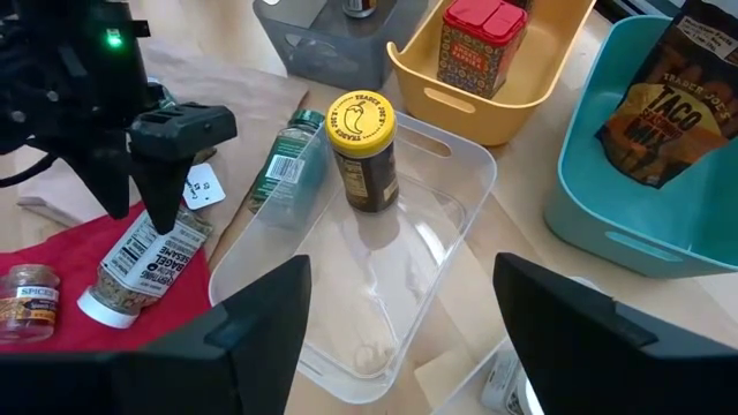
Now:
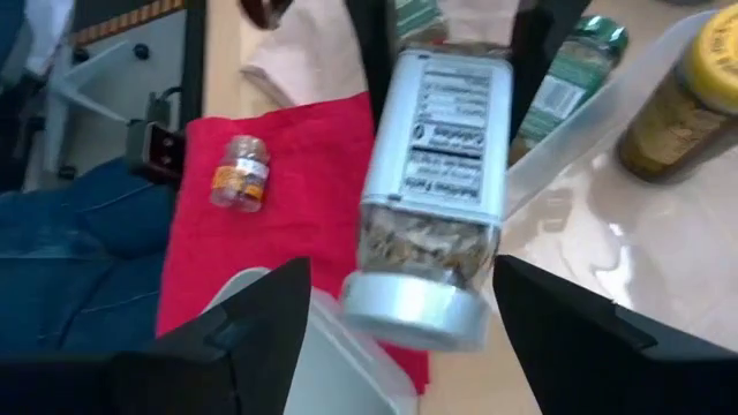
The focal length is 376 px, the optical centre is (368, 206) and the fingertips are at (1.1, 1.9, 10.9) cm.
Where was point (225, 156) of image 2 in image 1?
[3, 288]
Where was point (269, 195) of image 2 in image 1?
[63, 315]
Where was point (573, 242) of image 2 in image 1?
[336, 270]
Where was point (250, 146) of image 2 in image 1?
[32, 273]
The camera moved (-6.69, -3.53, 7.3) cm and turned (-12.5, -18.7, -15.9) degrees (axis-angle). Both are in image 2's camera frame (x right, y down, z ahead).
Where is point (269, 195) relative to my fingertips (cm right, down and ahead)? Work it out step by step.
In image 1: (63, 315)
Lens distortion: too large to triangulate
Depth ≈ 32.8 cm
Right of the camera = (x - centre x) × depth / focal length = (269 - 368) × 32.8 / 376 = -8.6 cm
Down from the camera = (y - centre y) × depth / focal length = (195 - 206) × 32.8 / 376 = -1.0 cm
From the fingertips = (right, down, depth) - fingertips = (-8.6, -1.0, 32.8) - (1.1, 1.9, 10.9) = (-9.7, -2.9, 21.9) cm
Between the fingers? no
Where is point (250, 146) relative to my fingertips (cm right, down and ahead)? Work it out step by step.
In image 1: (32, 273)
Lens distortion: small, but there's too little parallax to triangulate reliably
Depth ≈ 31.6 cm
Right of the camera = (x - centre x) × depth / focal length = (250 - 368) × 31.6 / 376 = -9.9 cm
Down from the camera = (y - centre y) × depth / focal length = (146 - 206) × 31.6 / 376 = -5.0 cm
From the fingertips = (right, down, depth) - fingertips = (-9.9, -5.0, 31.6) - (1.1, 1.9, 10.9) = (-11.0, -6.9, 20.7) cm
Between the fingers? no
